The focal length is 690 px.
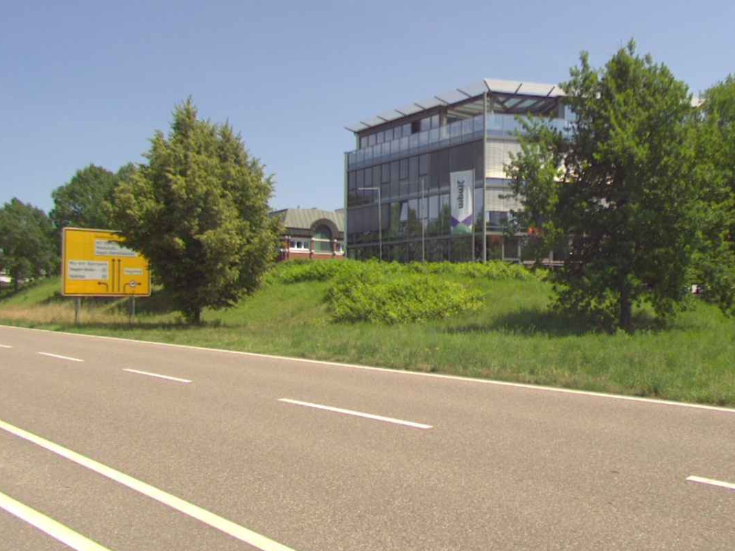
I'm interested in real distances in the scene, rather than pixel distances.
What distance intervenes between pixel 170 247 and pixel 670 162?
20.0 metres

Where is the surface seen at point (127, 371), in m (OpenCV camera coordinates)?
(-4.82, 1.91, 14.64)

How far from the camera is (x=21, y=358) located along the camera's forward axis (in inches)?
729

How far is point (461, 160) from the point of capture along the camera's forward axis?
162 feet

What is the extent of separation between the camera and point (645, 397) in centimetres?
904

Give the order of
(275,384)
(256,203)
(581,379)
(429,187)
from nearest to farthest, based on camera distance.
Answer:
(581,379), (275,384), (256,203), (429,187)

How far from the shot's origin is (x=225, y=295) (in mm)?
31498

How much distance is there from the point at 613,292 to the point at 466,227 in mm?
23364

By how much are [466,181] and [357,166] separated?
18096mm

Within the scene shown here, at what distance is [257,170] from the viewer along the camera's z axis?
107 ft

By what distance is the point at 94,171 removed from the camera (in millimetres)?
63480

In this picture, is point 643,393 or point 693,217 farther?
point 693,217

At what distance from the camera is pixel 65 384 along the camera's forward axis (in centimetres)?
1287

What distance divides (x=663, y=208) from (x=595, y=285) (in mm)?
5342

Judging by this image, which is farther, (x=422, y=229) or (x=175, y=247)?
(x=422, y=229)

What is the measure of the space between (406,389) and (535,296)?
22.4m

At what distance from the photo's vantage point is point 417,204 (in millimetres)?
53442

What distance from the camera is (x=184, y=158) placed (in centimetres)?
3100

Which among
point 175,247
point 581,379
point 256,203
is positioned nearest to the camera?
point 581,379

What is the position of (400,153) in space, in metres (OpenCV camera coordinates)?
(2.79, -9.50, 55.36)

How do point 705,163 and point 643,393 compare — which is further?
point 705,163

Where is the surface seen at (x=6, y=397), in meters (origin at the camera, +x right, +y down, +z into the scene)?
(-5.47, 1.82, 11.24)

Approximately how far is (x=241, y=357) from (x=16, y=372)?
4.72m
